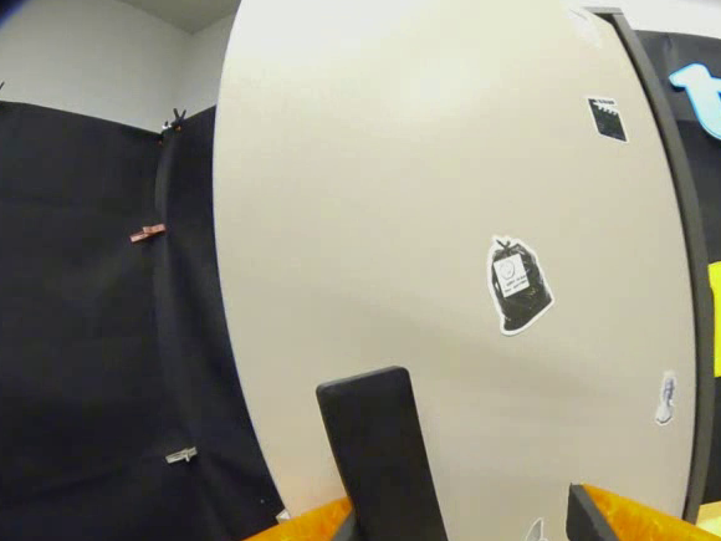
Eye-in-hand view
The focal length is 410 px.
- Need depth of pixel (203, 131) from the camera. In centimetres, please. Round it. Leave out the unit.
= 105
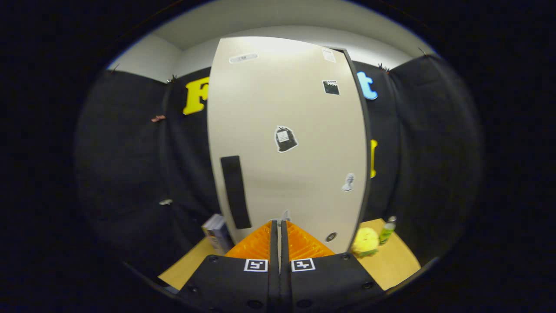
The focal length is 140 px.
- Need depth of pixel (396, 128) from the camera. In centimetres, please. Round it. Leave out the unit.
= 72
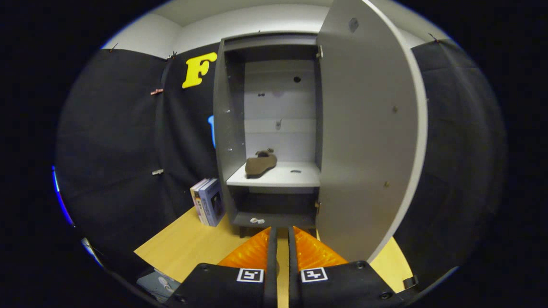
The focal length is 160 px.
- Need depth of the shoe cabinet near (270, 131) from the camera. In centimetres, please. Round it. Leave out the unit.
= 75
